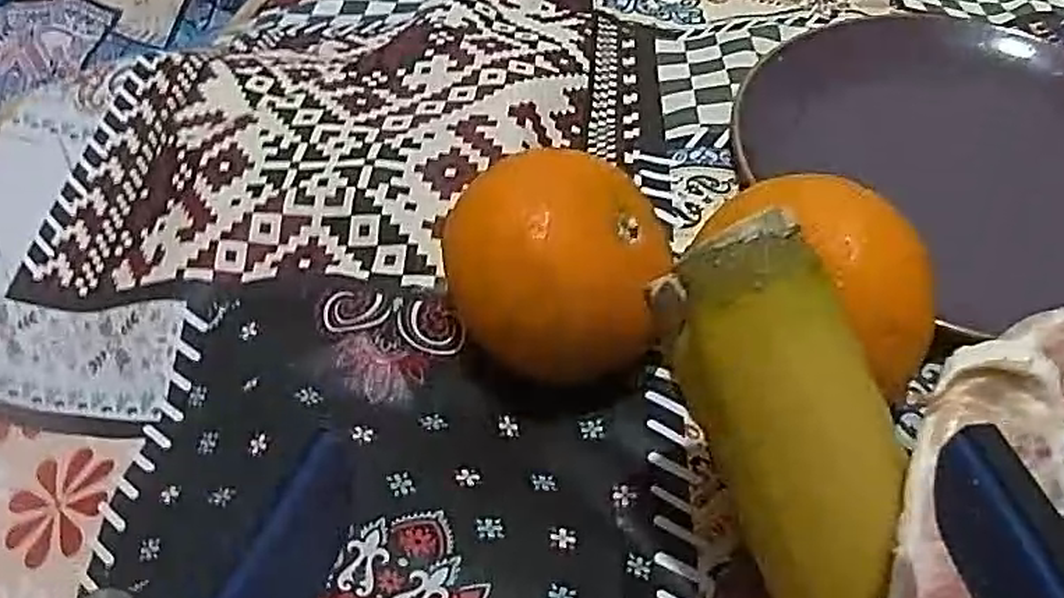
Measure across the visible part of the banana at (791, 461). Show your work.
True size ≈ 3.3 cm
Edge pixels: (728, 487), (893, 422)
Apparent size = sqrt((893 - 728)^2 + (487 - 422)^2) = 177 px
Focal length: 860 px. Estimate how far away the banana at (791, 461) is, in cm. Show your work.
Distance from the camera = focal length * true size / apparent size = 860 * 3.3 / 177 = 16.0 cm
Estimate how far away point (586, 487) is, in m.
0.199
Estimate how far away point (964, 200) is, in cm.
29.6
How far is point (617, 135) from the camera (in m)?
0.315
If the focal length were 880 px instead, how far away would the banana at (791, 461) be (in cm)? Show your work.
Distance from the camera = focal length * true size / apparent size = 880 * 3.3 / 177 = 16.4 cm
